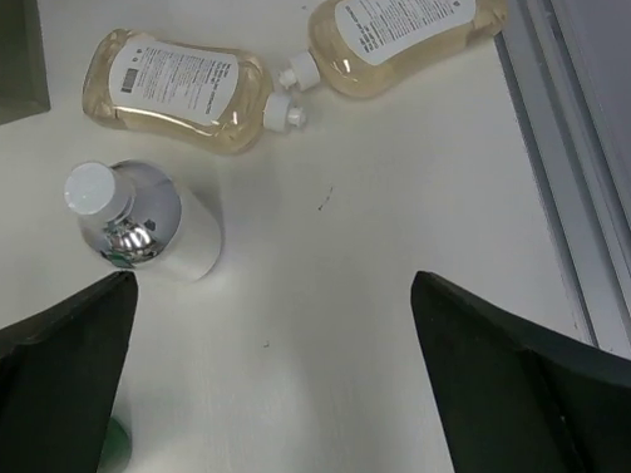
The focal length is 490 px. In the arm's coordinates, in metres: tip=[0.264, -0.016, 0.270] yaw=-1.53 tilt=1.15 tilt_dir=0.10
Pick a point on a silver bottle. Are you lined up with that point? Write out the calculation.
Silver bottle: at (139, 221)
Spot straight below the gripper: (316, 329)
Error right in the picture ≈ -0.099 m
Error up in the picture ≈ 0.059 m
Picture right, in the arm's axes = (cos(yaw), sin(yaw)) = (cos(-1.53), sin(-1.53)) = (0.041, -0.999)
Picture up, in the arm's axes = (-sin(yaw), cos(yaw)) = (0.999, 0.041)
Move = error right * picture right + error up * picture up = -0.099 * (0.041, -0.999) + 0.059 * (0.999, 0.041) = (0.055, 0.101) m
New position = tip + move = (0.264, -0.016) + (0.055, 0.101) = (0.319, 0.085) m
Length of the move = sqrt(0.055^2 + 0.101^2) = 0.115 m
Lined up (within 0.02 m)? 0.115 >= 0.02, so no
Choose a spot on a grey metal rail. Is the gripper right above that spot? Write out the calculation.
Grey metal rail: at (573, 164)
Spot straight below the gripper: (316, 329)
Error right in the picture ≈ 0.221 m
Error up in the picture ≈ 0.132 m
Picture right, in the arm's axes = (cos(yaw), sin(yaw)) = (cos(-1.53), sin(-1.53)) = (0.041, -0.999)
Picture up, in the arm's axes = (-sin(yaw), cos(yaw)) = (0.999, 0.041)
Move = error right * picture right + error up * picture up = 0.221 * (0.041, -0.999) + 0.132 * (0.999, 0.041) = (0.141, -0.215) m
New position = tip + move = (0.264, -0.016) + (0.141, -0.215) = (0.405, -0.231) m
Length of the move = sqrt(0.141^2 + (-0.215)^2) = 0.257 m
Lined up (within 0.02 m)? 0.257 >= 0.02, so no
